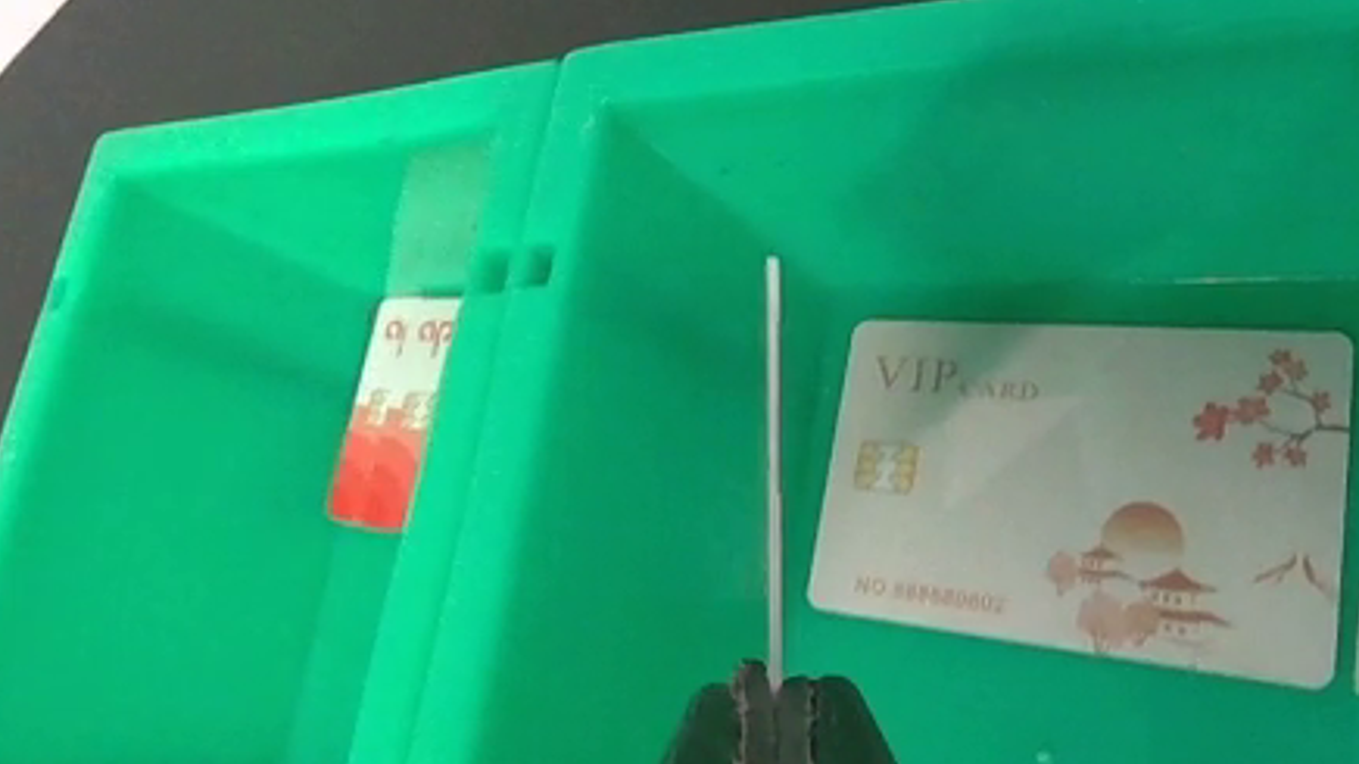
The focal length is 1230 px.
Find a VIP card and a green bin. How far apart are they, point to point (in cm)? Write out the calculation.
VIP card: pixel (1092, 497), depth ≈ 19.8 cm
Green bin: pixel (693, 512), depth ≈ 19.4 cm
Difference in the image plane ≈ 6.5 cm
Depth difference = 19.8 - 19.4 = 0.4 cm
Distance = √(difference in the image plane² + depth difference²) = √(6.5² + 0.4²) = 6.5 cm
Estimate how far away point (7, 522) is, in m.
0.22
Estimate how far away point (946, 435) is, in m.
0.21
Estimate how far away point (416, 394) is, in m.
0.28
